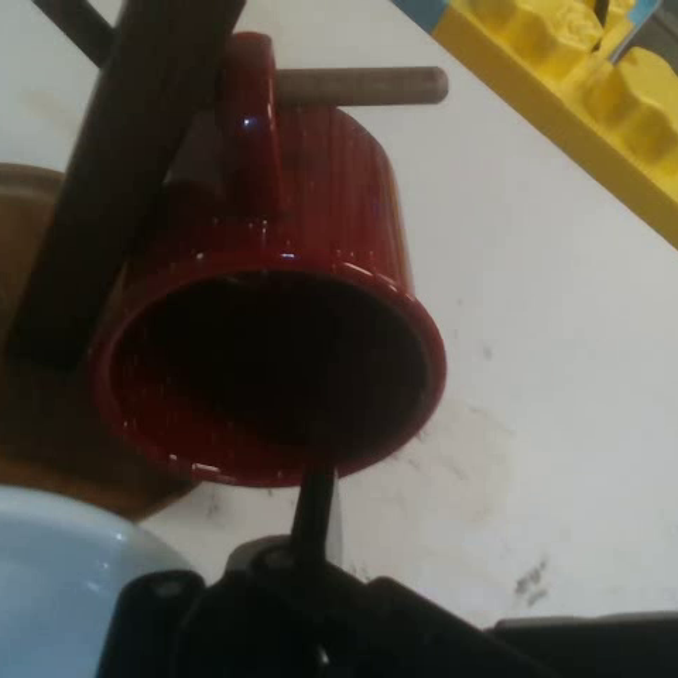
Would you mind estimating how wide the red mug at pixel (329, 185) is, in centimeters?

Around 8.9 cm.

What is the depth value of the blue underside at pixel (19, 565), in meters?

Around 0.214 m.

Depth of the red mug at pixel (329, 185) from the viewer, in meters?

Around 0.233 m.

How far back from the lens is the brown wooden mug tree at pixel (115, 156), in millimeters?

Around 219 mm.

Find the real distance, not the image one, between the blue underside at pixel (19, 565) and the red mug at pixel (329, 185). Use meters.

Around 0.126 m.

